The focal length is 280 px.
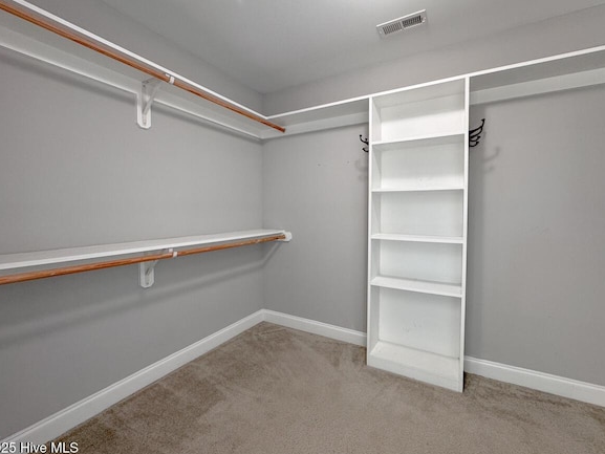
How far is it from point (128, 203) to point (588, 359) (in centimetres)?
304

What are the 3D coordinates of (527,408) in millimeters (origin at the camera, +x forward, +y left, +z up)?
(1705, -1360, -1089)

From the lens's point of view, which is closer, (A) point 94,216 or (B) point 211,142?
(A) point 94,216

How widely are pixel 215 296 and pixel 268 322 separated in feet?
2.47

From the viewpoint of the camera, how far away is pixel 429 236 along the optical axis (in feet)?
6.91

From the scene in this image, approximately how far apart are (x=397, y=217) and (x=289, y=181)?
1.08m

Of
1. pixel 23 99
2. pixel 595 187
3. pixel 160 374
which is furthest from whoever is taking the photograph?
pixel 160 374

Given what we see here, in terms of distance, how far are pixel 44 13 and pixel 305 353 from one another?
2.51m

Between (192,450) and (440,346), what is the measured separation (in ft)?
5.80

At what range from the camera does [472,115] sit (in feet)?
6.45

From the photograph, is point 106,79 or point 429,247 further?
point 429,247

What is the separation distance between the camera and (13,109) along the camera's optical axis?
1367 millimetres

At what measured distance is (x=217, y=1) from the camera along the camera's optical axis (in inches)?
64.0

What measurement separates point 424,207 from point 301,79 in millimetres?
1600

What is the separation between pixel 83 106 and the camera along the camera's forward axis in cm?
158

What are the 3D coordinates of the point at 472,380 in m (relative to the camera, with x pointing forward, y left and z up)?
(1.98, -1.19, -1.07)

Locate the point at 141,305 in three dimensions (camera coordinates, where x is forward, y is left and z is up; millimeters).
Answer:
(1904, 1064, -516)

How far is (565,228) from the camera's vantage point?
176 cm

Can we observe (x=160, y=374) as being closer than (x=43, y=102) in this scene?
No

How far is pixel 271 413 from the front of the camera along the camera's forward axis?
169 cm

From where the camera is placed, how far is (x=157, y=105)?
1918mm

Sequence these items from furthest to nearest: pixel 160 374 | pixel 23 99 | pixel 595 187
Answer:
pixel 160 374 > pixel 595 187 > pixel 23 99

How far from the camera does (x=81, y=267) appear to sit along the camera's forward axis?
4.52 ft
